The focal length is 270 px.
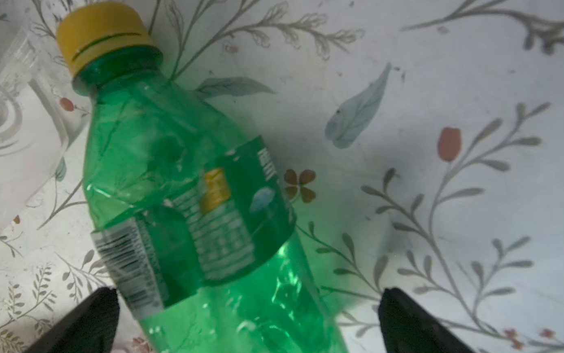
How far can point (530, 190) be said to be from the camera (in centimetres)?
10.5

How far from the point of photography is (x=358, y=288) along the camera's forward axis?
0.12m

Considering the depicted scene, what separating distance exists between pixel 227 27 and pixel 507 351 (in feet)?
0.52

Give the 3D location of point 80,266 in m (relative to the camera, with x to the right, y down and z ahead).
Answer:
(-0.112, 0.046, 0.144)

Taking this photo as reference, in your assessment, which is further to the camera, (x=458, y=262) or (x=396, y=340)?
(x=458, y=262)

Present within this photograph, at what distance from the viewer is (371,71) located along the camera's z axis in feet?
0.32

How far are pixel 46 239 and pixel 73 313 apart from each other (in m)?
0.10

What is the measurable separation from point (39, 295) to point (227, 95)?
6.54 inches

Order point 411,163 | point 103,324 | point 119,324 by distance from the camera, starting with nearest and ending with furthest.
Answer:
1. point 103,324
2. point 411,163
3. point 119,324

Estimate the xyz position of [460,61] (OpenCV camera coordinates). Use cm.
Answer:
(5.8, -3.6, 9.4)

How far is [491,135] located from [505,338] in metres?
0.07

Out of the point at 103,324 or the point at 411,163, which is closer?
the point at 103,324

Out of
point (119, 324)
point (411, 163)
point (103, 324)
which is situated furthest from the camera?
point (119, 324)

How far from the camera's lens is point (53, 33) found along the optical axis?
0.350ft

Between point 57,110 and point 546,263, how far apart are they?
0.681 feet

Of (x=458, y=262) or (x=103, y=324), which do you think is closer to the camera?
(x=103, y=324)

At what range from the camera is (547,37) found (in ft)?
0.29

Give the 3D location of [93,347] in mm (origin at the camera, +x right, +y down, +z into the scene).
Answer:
(-57, 47, 81)

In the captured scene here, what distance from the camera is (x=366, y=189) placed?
111 millimetres

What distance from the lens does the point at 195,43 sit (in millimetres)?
101

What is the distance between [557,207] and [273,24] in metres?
0.11

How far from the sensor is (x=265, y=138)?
4.33 inches

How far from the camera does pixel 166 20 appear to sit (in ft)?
0.33
